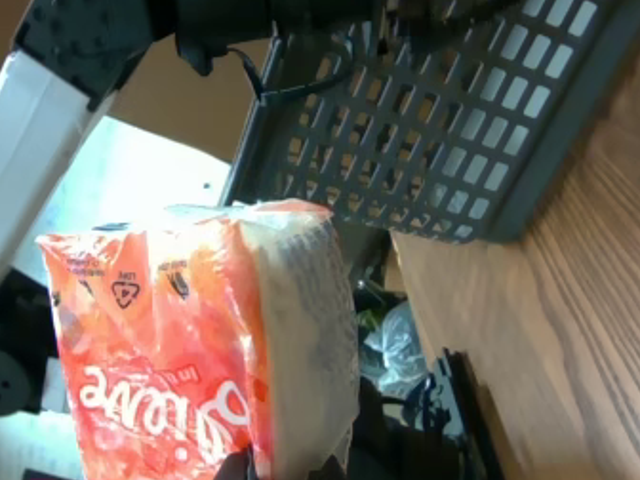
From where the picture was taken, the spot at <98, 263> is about 10 centimetres away.
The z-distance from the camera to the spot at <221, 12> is 33 centimetres.
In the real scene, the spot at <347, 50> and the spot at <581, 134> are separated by 23 centimetres, point to point.
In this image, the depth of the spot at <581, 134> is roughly 56 centimetres.
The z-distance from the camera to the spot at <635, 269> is 44 centimetres.
